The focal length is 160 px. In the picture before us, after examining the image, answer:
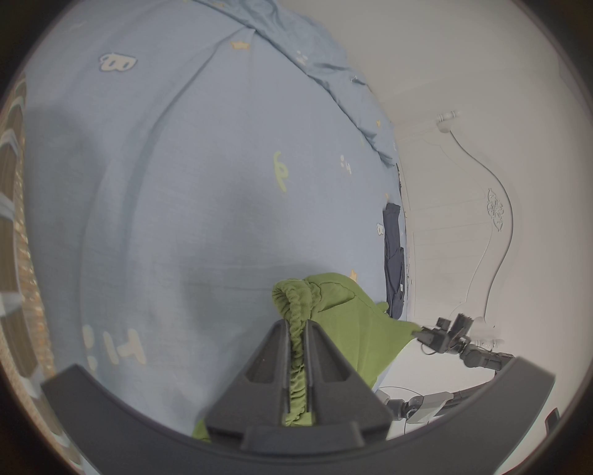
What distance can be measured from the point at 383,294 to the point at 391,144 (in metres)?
0.625

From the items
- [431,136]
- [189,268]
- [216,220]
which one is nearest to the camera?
[189,268]

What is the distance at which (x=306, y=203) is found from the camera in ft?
0.697

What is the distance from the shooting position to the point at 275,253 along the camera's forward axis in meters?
0.168

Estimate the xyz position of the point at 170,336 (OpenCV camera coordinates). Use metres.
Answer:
(-0.093, 0.073, 0.087)

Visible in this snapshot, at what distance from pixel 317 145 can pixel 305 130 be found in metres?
0.033

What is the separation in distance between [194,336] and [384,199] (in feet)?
2.020

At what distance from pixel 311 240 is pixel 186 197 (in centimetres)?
15.1

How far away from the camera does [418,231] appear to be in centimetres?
79.3

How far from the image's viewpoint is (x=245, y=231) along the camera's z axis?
5.71 inches

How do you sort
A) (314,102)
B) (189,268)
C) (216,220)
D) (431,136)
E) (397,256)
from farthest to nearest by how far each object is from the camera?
(431,136) > (397,256) > (314,102) > (216,220) > (189,268)

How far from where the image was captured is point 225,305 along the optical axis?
0.123 metres

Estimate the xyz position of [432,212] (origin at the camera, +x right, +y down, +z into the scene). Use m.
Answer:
(0.780, -0.147, 0.742)

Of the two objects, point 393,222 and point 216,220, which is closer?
point 216,220

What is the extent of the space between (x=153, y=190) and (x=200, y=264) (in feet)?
0.220

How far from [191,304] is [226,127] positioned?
167mm

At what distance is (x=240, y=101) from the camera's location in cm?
14.9

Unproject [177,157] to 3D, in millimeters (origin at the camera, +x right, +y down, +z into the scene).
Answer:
(-97, -65, 104)

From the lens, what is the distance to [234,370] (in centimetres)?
11.6

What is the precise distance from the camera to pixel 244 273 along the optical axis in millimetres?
140

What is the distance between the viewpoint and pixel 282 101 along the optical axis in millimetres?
201

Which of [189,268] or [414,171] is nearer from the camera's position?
[189,268]

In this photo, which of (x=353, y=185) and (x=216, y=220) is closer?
(x=216, y=220)
